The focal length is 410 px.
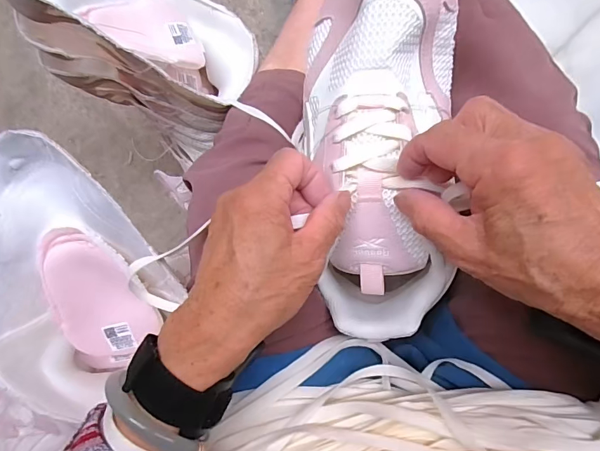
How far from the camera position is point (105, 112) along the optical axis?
26.06 inches

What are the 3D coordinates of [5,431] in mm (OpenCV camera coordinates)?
(-434, 304, 575)

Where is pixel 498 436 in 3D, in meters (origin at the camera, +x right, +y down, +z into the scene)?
(0.110, 0.117, 0.227)

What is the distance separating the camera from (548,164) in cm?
18.9

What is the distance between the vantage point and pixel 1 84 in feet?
2.251

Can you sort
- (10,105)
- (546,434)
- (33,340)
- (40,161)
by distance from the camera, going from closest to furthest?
(546,434) → (40,161) → (33,340) → (10,105)

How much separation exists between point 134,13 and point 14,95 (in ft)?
1.330

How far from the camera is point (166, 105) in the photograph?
419 mm

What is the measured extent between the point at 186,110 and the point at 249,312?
28.5 centimetres

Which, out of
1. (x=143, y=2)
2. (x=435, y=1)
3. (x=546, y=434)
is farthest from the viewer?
(x=143, y=2)

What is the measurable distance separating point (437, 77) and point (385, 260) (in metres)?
0.132

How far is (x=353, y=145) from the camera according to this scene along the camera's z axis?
269 mm

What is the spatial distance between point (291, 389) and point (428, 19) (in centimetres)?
25.8

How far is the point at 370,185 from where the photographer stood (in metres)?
0.269

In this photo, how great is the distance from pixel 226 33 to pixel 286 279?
14.21 inches

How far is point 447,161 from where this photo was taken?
0.211 m

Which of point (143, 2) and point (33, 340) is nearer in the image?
point (33, 340)

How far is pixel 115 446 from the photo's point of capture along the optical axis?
0.190 meters

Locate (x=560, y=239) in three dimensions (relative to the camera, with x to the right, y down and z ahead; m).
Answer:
(0.112, 0.007, 0.184)

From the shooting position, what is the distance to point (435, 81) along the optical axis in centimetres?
29.4

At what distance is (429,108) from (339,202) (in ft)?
0.319

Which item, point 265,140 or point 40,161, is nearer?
point 40,161

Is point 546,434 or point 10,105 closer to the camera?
point 546,434
